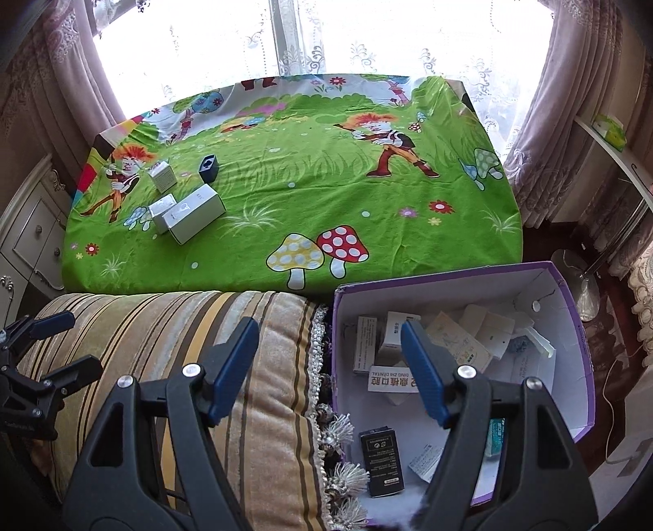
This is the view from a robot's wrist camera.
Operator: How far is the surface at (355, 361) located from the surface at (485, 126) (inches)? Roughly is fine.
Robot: 41 inches
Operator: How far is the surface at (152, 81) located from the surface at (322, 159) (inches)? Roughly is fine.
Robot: 29 inches
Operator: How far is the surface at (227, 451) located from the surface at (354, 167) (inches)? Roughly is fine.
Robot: 15 inches
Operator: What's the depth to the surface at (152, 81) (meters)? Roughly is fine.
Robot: 0.53 meters
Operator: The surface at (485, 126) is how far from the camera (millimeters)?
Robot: 797 millimeters
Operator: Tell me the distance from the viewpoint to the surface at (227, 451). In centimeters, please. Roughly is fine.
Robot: 10 centimeters
